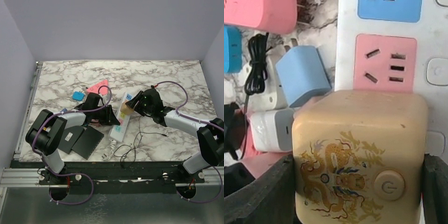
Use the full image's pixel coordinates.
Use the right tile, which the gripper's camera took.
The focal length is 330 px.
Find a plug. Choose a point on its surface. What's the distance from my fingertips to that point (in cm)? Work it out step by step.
Where the fingertips would meet: pixel (366, 164), depth ≈ 14.9 cm
Plug: pixel (356, 161), depth ≈ 13.4 cm
Forward = object depth - fingertip depth = 13.4 - 14.9 = -1.5 cm
Right of the fingertips ≈ -0.4 cm
Down from the fingertips ≈ -0.3 cm
Total distance = √(forward² + right² + down²) = √((-1.5)² + (-0.4)² + (-0.3)²) = 1.6 cm
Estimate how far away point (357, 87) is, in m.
0.185
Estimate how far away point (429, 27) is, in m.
0.168
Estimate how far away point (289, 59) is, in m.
0.285
